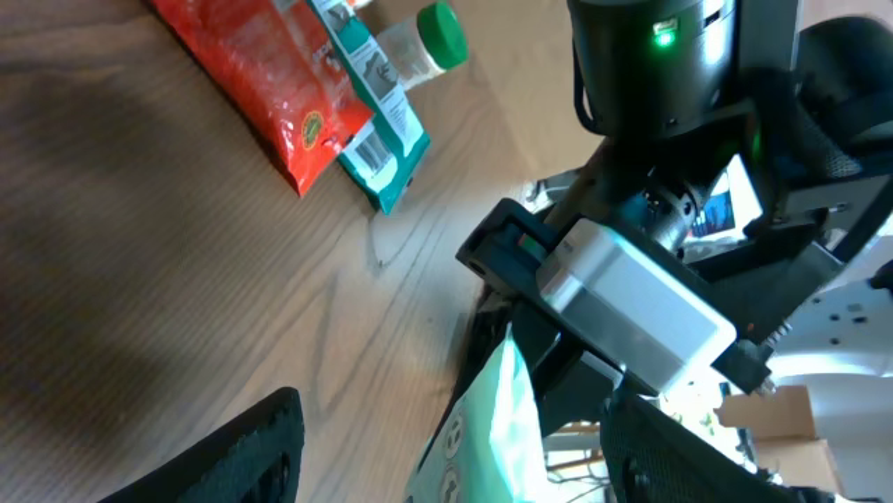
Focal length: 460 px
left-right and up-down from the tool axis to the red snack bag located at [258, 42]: Left: 12cm, then up: 7cm.
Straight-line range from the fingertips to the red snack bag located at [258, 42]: 29cm.
